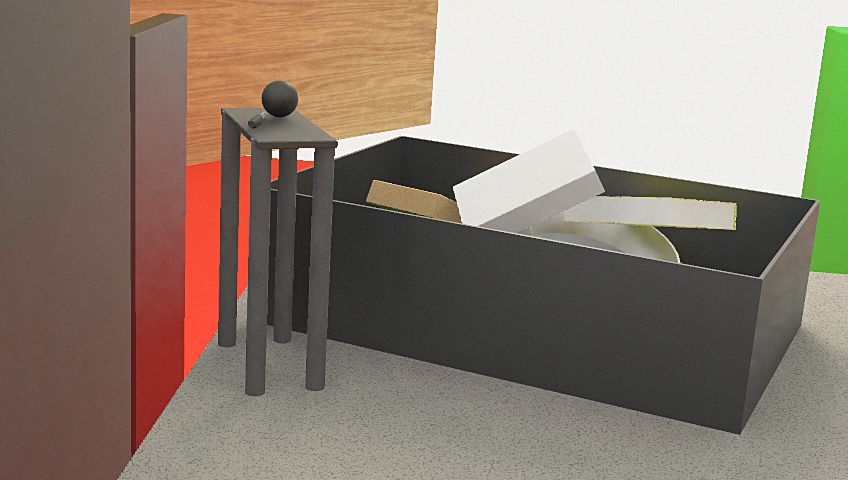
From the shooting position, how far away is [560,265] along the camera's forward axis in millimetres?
1338

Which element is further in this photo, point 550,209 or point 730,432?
point 550,209

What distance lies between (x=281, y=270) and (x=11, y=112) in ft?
1.187

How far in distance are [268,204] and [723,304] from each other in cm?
47.4

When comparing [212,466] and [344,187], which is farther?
[344,187]

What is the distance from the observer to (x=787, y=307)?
1.476 meters

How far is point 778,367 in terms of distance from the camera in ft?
4.890

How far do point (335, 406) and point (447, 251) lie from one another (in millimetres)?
220

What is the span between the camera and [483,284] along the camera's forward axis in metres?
1.383

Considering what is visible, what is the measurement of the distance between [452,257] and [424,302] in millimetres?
67

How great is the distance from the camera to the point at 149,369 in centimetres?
305.2

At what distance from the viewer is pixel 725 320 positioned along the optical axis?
127.4 centimetres

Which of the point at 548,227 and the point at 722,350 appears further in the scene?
the point at 548,227

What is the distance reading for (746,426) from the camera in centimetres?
131.7

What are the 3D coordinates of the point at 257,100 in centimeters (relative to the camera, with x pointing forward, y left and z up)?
(632.7, 84.5, 70.8)

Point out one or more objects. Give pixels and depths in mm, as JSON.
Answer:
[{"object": "ball", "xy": [279, 98], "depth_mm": 1332}, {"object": "box", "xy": [530, 186], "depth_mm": 1476}]

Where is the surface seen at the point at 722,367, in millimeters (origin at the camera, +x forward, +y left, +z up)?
(1287, -308, -132)

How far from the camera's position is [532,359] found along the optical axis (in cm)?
137.8
